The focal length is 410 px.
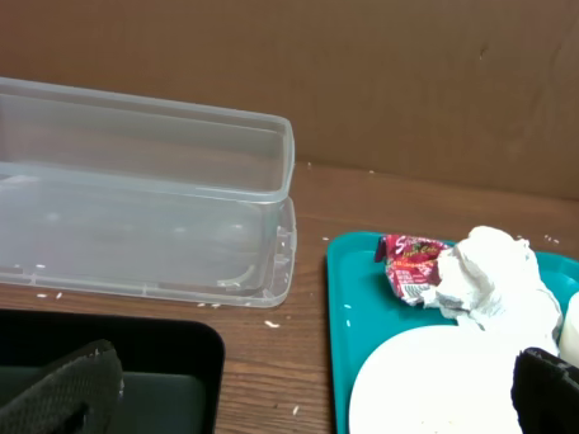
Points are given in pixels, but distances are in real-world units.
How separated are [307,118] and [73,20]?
32.3 cm

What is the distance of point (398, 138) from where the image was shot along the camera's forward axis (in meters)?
0.594

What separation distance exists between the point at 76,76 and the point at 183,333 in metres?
0.468

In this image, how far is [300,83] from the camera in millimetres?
561

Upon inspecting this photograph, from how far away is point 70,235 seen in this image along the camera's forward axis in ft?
1.152

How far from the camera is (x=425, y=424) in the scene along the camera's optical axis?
25.9 cm

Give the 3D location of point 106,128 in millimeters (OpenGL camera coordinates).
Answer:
(-197, 95, -458)

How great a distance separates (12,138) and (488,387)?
52.2 centimetres

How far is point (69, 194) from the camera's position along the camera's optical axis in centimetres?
31.7

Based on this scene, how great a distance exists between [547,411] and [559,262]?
16.82 inches

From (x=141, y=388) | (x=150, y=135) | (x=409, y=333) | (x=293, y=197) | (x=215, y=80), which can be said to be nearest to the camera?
(x=141, y=388)

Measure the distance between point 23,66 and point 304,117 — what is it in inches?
15.12

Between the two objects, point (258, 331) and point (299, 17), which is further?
point (299, 17)

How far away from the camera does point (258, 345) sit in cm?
30.9

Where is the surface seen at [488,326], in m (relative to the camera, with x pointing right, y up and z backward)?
(0.166, -0.092, -0.332)

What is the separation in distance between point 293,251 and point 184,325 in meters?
0.164

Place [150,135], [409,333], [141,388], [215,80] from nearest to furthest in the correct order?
[141,388]
[409,333]
[150,135]
[215,80]

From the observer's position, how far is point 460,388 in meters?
0.282

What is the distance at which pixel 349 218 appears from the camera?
480 millimetres

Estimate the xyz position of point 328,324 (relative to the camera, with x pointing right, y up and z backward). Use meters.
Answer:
(0.032, -0.088, -0.336)

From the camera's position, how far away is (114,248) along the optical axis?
14.33 inches

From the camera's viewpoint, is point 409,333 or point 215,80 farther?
point 215,80

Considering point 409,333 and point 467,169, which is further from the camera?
point 467,169
